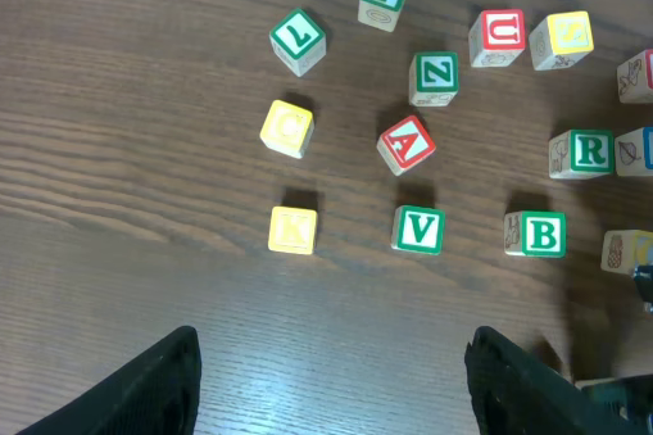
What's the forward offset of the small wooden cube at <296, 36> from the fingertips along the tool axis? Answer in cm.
24.9 cm

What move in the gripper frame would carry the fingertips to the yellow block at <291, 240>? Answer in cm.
2.6 cm to the left; 7.5 cm down; 17.3 cm forward

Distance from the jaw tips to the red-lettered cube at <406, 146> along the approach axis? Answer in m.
0.206 m

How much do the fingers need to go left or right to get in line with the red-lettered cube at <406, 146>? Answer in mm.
53 mm to the right

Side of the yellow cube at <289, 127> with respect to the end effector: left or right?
Left

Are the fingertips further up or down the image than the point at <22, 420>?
Up

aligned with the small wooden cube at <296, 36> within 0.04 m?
Nope

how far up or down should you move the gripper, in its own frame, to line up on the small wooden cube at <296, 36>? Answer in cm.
4.9 cm up

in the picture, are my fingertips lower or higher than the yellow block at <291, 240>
Lower

